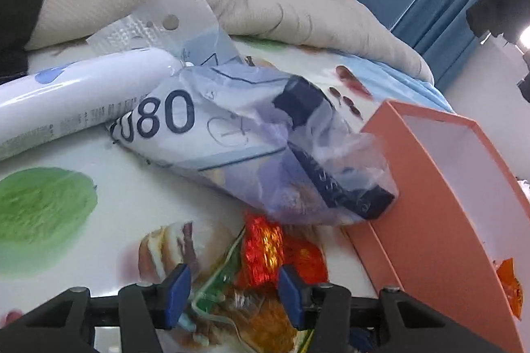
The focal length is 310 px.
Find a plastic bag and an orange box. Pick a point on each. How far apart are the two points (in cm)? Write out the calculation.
Plastic bag: at (261, 135), depth ≈ 19.8 cm
Orange box: at (460, 215), depth ≈ 18.4 cm
Gap across the image ≈ 16.2 cm
Depth gap = 19.8 - 18.4 = 1.4 cm
Straight-line distance = sqrt(gap across the image^2 + depth gap^2) = sqrt(16.2^2 + 1.4^2) = 16.3 cm
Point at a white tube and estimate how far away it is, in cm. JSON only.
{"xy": [11, 118], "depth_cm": 16.8}
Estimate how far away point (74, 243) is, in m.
0.192
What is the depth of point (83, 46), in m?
0.290
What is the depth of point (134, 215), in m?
0.221
